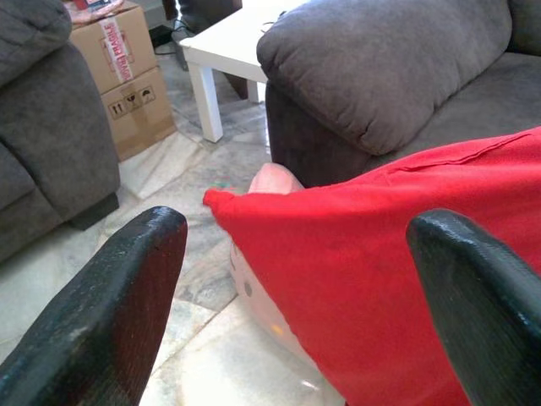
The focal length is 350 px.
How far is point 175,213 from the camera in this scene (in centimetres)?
9.8

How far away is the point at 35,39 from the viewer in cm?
59.5

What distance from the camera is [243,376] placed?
2.283ft

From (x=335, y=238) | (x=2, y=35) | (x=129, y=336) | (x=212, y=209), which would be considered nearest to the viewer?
(x=129, y=336)

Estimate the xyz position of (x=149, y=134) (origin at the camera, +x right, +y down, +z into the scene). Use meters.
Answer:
(-0.414, -0.226, 1.138)

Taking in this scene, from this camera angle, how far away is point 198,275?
843mm

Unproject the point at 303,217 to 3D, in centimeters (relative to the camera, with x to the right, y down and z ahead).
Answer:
(2.8, 1.4, 31.4)

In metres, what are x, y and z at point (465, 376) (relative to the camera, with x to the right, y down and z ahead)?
(0.042, 0.038, 0.074)

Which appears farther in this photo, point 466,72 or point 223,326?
point 223,326

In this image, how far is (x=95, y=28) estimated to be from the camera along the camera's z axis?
86.4 centimetres

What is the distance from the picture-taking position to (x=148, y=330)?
7.4 cm

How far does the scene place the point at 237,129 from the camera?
3.959 ft

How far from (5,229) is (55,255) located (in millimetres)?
150

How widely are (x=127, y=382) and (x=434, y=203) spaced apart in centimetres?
20.7

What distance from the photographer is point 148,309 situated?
0.07 meters

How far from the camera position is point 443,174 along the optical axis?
0.754ft

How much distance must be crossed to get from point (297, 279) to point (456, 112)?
38.6cm

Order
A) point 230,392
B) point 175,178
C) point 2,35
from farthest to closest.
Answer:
point 175,178 > point 230,392 > point 2,35

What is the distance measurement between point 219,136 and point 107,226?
1.499 ft

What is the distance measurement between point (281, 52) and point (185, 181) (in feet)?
2.14

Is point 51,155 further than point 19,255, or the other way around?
point 19,255

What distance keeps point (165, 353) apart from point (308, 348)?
410 mm

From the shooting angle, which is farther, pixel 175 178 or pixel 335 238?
pixel 175 178
